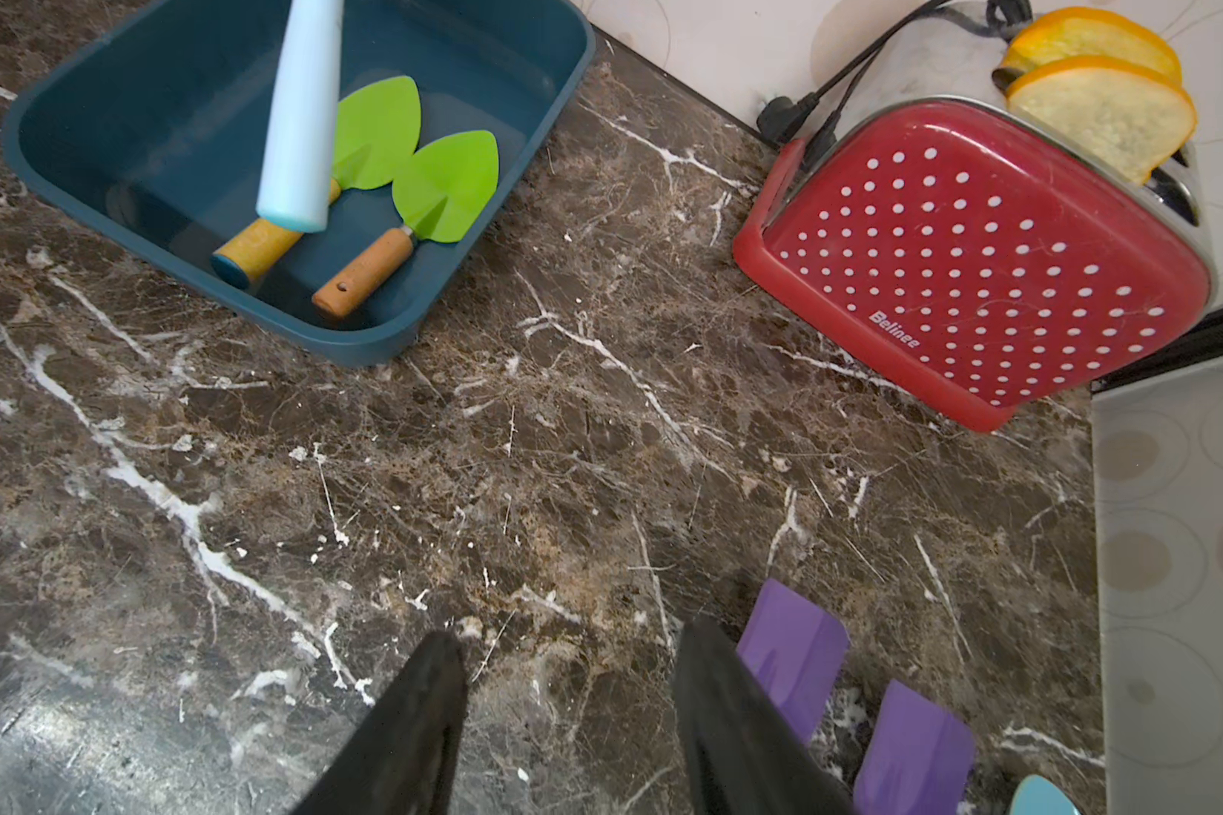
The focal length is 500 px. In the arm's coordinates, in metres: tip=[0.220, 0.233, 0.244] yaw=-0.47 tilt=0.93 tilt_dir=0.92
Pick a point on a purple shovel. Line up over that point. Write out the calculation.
Purple shovel: at (917, 764)
Spot straight below the gripper: (480, 632)
Gap right in the image ≈ 0.279 m
Gap up in the image ≈ -0.068 m
Image right, in the arm's axes = (cos(yaw), sin(yaw)) = (cos(-0.47), sin(-0.47)) = (0.892, -0.453)
Image up, in the arm's axes = (-sin(yaw), cos(yaw)) = (0.453, 0.892)
Move = gap right × image right + gap up × image up = 0.279 × (0.892, -0.453) + (-0.068) × (0.453, 0.892) = (0.218, -0.187) m
Target = tip + move = (0.220, 0.233) + (0.218, -0.187) = (0.438, 0.046) m
Distance to move = √(0.218² + (-0.187)²) = 0.287 m
Lined up before the move (within 0.02 m)? 0.287 ≥ 0.02, so no
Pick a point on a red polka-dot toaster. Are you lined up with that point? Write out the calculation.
Red polka-dot toaster: at (957, 245)
Spot straight below the gripper: (480, 632)
Gap right in the image ≈ 0.292 m
Gap up in the image ≈ 0.225 m
Image right, in the arm's axes = (cos(yaw), sin(yaw)) = (cos(-0.47), sin(-0.47)) = (0.892, -0.453)
Image up, in the arm's axes = (-sin(yaw), cos(yaw)) = (0.453, 0.892)
Move = gap right × image right + gap up × image up = 0.292 × (0.892, -0.453) + 0.225 × (0.453, 0.892) = (0.362, 0.068) m
Target = tip + move = (0.220, 0.233) + (0.362, 0.068) = (0.582, 0.301) m
Distance to move = √(0.362² + 0.068²) = 0.368 m
Lined up (within 0.02 m)? 0.368 ≥ 0.02, so no
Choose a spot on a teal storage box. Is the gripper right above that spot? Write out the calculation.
Teal storage box: at (131, 136)
Spot straight below the gripper: (480, 632)
Gap right in the image ≈ -0.261 m
Gap up in the image ≈ 0.278 m
Image right, in the arm's axes = (cos(yaw), sin(yaw)) = (cos(-0.47), sin(-0.47)) = (0.892, -0.453)
Image up, in the arm's axes = (-sin(yaw), cos(yaw)) = (0.453, 0.892)
Move = gap right × image right + gap up × image up = -0.261 × (0.892, -0.453) + 0.278 × (0.453, 0.892) = (-0.107, 0.366) m
Target = tip + move = (0.220, 0.233) + (-0.107, 0.366) = (0.113, 0.599) m
Distance to move = √((-0.107)² + 0.366²) = 0.381 m
Lined up (within 0.02 m)? 0.381 ≥ 0.02, so no
